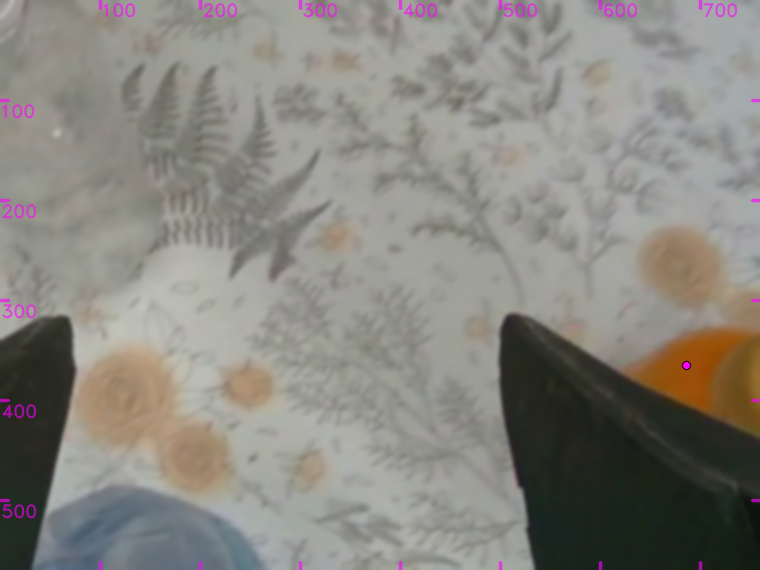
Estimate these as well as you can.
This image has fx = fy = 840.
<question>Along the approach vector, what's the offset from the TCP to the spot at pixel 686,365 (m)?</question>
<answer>0.074m</answer>
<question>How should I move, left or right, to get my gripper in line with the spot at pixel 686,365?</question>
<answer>right</answer>
